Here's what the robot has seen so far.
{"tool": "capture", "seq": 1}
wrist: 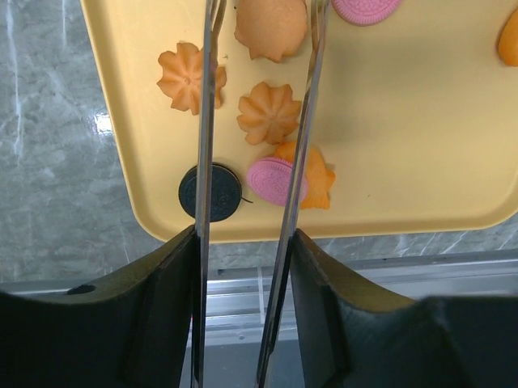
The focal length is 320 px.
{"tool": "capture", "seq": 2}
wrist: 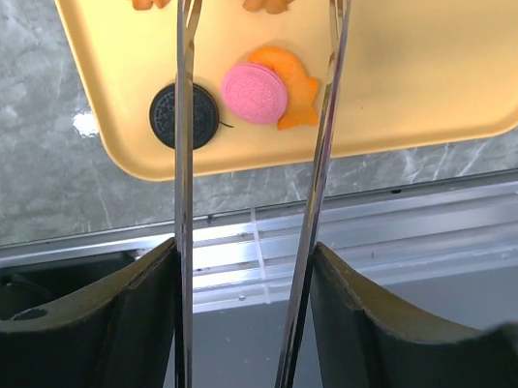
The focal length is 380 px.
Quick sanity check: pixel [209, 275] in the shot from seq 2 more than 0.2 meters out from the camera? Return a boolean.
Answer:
true
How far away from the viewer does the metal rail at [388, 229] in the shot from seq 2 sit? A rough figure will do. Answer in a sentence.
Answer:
Relative to the camera, the metal rail at [388, 229] in the shot from seq 2 sits at a depth of 0.32 meters.
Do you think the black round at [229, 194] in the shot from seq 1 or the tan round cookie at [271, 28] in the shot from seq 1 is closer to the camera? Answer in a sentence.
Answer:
Measured from the camera, the closer of the black round at [229, 194] in the shot from seq 1 and the tan round cookie at [271, 28] in the shot from seq 1 is the tan round cookie.
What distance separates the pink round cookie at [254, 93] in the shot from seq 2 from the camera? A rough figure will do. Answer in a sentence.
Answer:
Seen from the camera, the pink round cookie at [254, 93] in the shot from seq 2 lies at a depth of 0.24 meters.
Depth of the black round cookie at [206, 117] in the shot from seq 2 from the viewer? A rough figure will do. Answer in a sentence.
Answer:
Looking through the camera, the black round cookie at [206, 117] in the shot from seq 2 is about 0.25 meters away.
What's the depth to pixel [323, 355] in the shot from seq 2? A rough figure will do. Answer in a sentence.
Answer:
The z-distance from the camera to pixel [323, 355] in the shot from seq 2 is 0.11 meters.
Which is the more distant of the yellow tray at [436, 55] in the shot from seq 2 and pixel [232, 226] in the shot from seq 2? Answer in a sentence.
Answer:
Depth comparison of the yellow tray at [436, 55] in the shot from seq 2 and pixel [232, 226] in the shot from seq 2: the farther is pixel [232, 226] in the shot from seq 2.
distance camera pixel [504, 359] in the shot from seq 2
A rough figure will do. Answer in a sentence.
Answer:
In camera coordinates, pixel [504, 359] in the shot from seq 2 has a depth of 0.04 meters.
